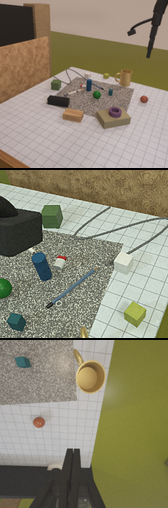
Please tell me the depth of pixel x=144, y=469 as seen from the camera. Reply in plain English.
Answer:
164.7 centimeters, roughly.
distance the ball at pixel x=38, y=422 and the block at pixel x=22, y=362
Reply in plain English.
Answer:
It comes to 16.8 centimeters.
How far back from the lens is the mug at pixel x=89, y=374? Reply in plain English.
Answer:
Maybe 26.6 centimeters.
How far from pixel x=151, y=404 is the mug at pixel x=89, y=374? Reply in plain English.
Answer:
Straight line: 114.7 centimeters.
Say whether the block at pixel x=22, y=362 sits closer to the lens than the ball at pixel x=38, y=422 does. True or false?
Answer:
True.
